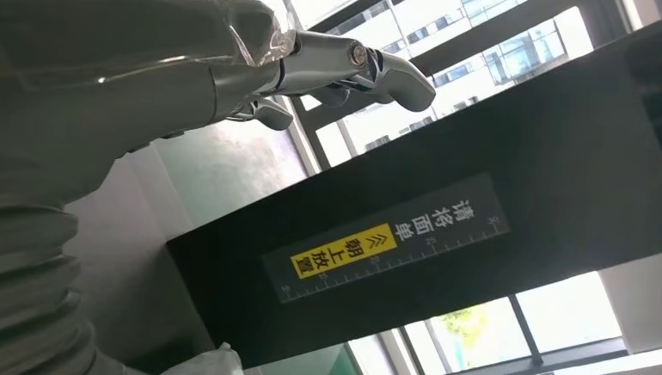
[request] Tell me the distance between the camera and point column 630, row 129. Answer in a sentence.
[reply] Measured from the camera, point column 630, row 129 is 0.236 metres away.
[request] What distance is point column 635, row 161 from the camera at? Answer in a sentence.
[reply] From where the picture was taken, point column 635, row 161 is about 0.238 metres away.
[request] What depth does the camera see point column 659, row 143 at? Answer in a sentence.
[reply] In this image, the depth of point column 659, row 143 is roughly 0.233 metres.
[request] What distance separates point column 580, row 94 from point column 629, row 178? Answer in a sentence.
[reply] The distance separating point column 580, row 94 and point column 629, row 178 is roughly 0.065 metres.
